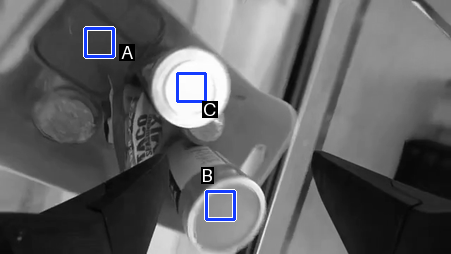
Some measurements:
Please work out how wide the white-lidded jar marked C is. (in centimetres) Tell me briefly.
The white-lidded jar marked C: about 4.6 centimeters.
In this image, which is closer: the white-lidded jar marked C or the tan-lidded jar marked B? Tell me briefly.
The white-lidded jar is in front.
